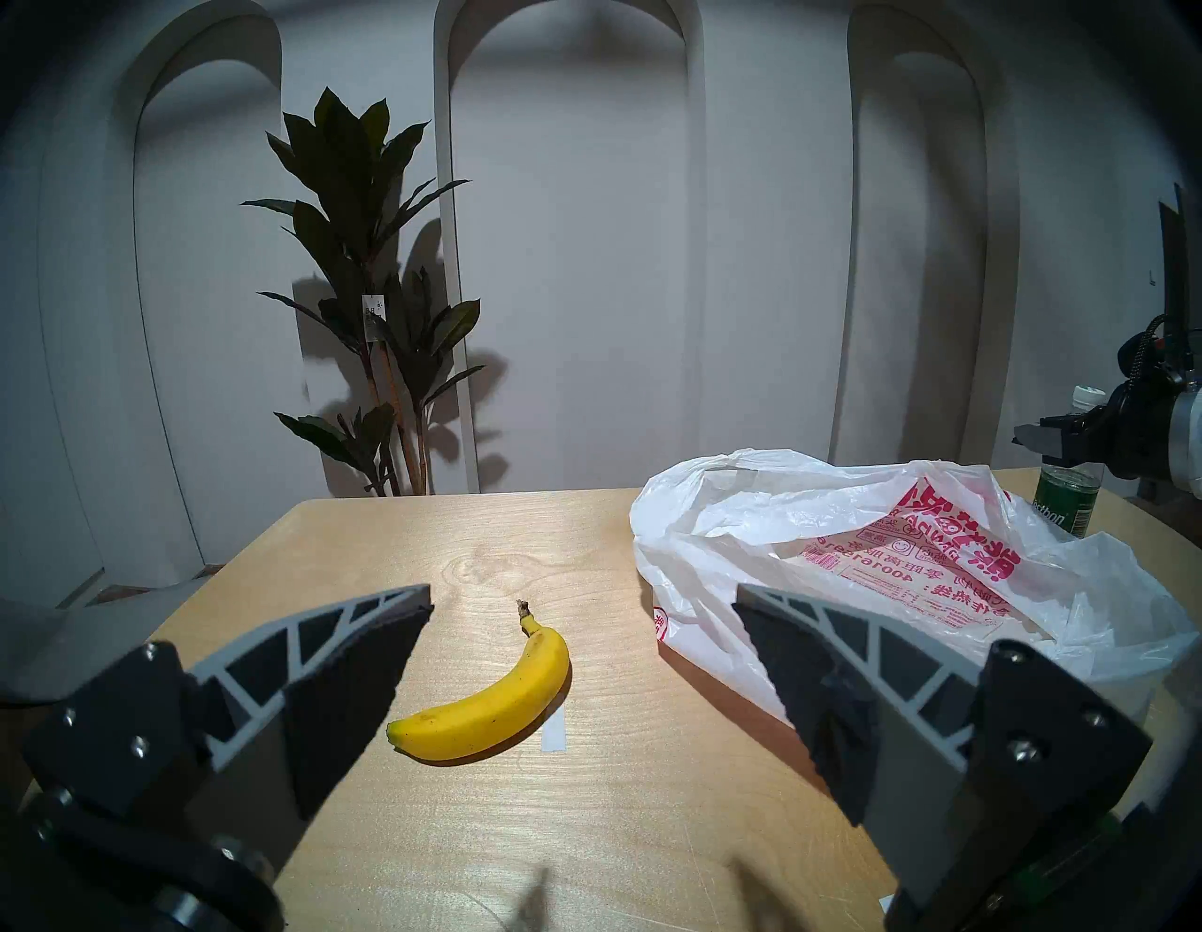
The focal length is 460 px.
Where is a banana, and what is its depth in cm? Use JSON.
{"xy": [444, 733], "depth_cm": 23.8}
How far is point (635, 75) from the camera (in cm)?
136.1
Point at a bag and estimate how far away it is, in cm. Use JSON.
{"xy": [920, 541], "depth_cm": 42.7}
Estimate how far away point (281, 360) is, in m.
1.568
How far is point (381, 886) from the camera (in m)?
0.175
